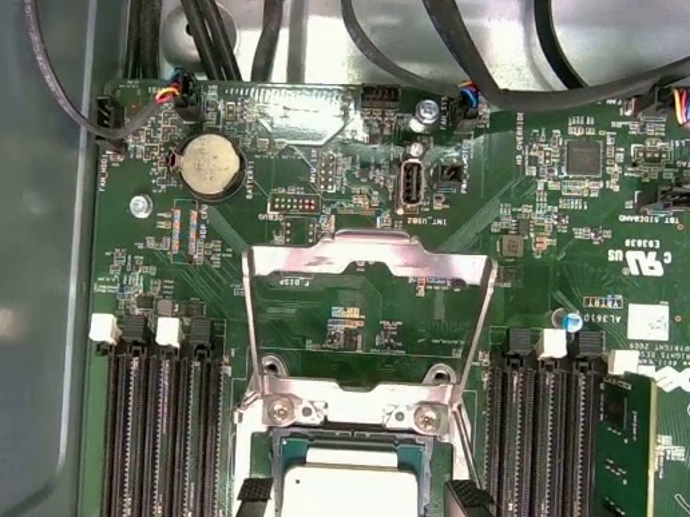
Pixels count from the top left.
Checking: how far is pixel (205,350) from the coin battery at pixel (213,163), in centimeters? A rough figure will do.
6 centimeters
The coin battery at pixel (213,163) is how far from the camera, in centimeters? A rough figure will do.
17 centimeters
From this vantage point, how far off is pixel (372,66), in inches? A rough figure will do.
8 inches
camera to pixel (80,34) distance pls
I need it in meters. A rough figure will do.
0.17 meters
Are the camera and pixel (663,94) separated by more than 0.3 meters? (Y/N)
N
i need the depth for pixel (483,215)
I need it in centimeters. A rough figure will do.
18 centimeters
